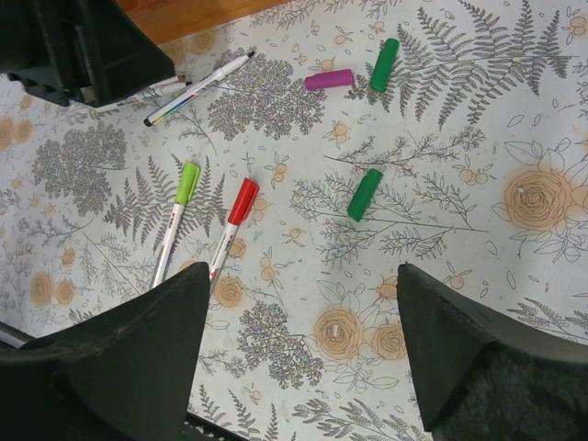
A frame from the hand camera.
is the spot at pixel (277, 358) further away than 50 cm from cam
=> no
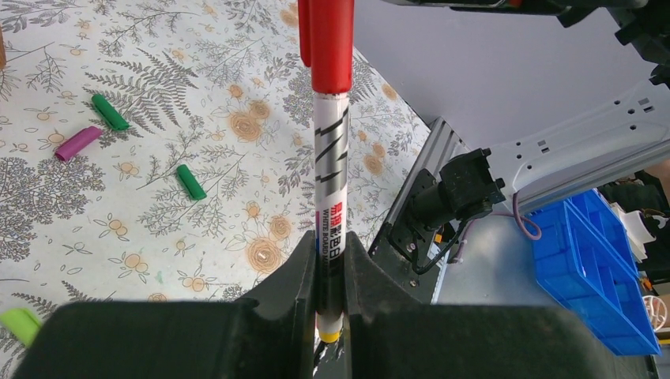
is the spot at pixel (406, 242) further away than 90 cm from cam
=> no
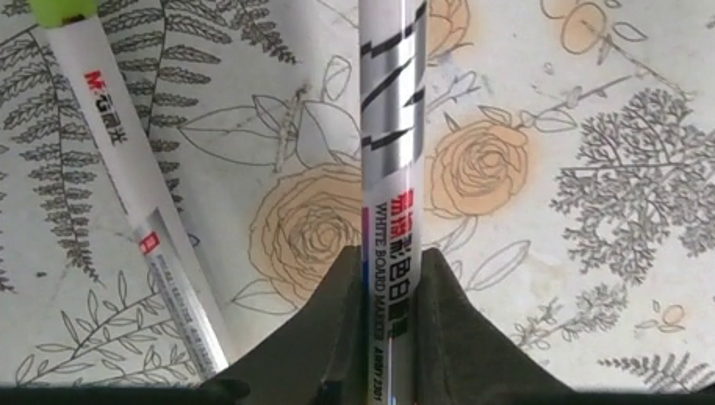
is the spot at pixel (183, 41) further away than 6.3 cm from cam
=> yes
